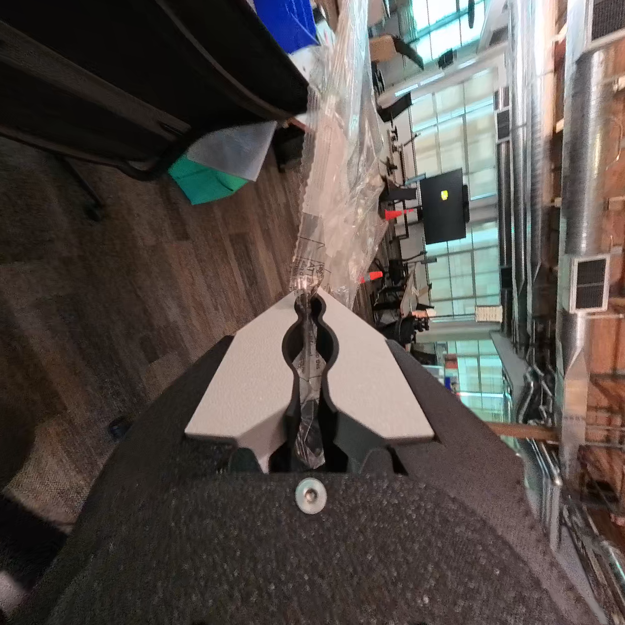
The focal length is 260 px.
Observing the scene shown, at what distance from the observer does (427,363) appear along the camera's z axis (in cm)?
430.8

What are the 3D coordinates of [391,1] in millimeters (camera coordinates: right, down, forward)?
(1468, -5784, 4876)

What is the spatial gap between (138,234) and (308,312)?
4.434 feet

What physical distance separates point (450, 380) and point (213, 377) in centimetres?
539.9

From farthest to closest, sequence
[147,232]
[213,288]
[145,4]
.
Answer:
[213,288], [147,232], [145,4]

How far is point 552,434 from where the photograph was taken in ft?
14.594

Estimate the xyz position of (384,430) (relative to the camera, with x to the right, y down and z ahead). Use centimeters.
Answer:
(1.8, 2.9, 6.5)

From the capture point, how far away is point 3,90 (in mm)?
502

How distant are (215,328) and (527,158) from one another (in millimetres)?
6371

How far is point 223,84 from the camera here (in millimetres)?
418

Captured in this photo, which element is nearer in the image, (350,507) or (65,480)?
(350,507)

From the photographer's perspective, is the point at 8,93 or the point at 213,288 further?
the point at 213,288

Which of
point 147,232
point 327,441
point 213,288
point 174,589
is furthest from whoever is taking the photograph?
point 213,288

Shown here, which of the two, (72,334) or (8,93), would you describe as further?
(72,334)

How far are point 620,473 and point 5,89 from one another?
650.6cm

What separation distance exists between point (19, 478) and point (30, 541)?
0.772 meters

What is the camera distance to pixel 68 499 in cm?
89.0

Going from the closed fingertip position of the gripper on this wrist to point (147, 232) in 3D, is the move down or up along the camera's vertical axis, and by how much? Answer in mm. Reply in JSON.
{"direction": "up", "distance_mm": 355}

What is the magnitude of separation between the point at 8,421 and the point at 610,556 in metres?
5.694

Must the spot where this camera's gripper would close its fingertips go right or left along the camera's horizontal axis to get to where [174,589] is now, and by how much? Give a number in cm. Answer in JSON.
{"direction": "left", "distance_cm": 2.1}

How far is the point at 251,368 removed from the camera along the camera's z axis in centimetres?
8.2

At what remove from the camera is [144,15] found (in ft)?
1.051

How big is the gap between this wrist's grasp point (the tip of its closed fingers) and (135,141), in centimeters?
87.3

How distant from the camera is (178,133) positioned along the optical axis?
0.723 meters

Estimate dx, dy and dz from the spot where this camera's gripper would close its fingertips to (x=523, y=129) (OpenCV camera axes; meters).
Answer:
(4.005, -3.448, 4.814)

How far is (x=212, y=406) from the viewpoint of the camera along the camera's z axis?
71 mm

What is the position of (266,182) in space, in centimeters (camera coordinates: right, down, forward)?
(-37.4, -106.0, 214.2)
